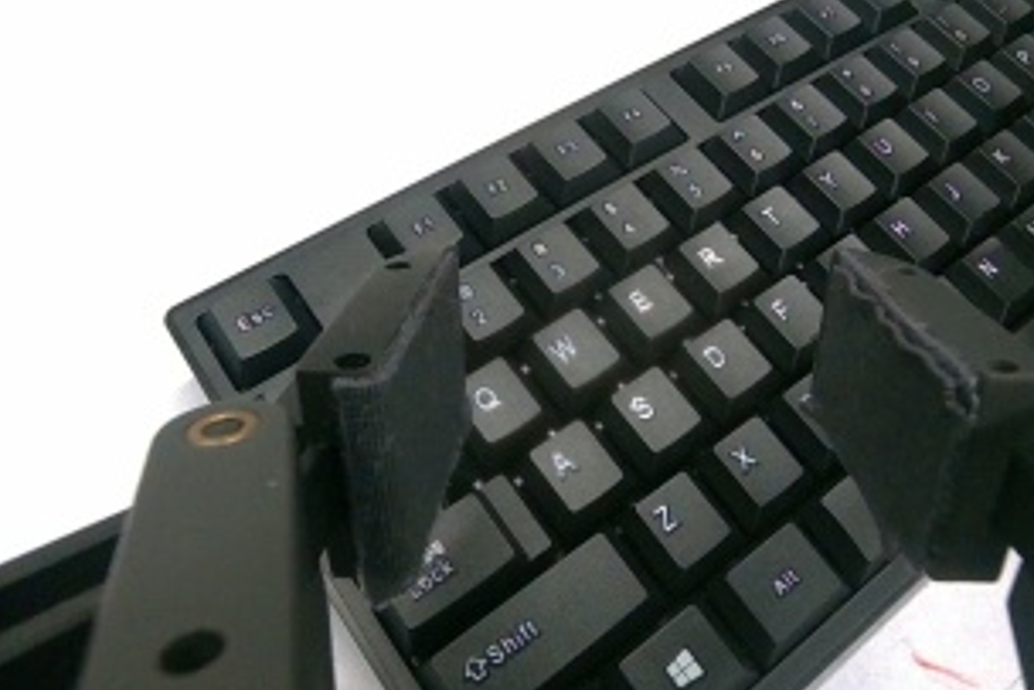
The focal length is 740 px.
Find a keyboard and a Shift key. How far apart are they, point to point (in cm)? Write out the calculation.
Keyboard: pixel (664, 569), depth ≈ 13.0 cm
Shift key: pixel (494, 678), depth ≈ 11.9 cm
Difference in the image plane ≈ 3.2 cm
Depth difference = 13.0 − 11.9 = 1.1 cm
Total distance = √(difference in the image plane² + depth difference²) = √(3.2² + 1.1²) = 3.4 cm
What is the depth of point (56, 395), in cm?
15.0
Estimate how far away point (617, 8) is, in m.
0.218
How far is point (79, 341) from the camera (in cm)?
15.6
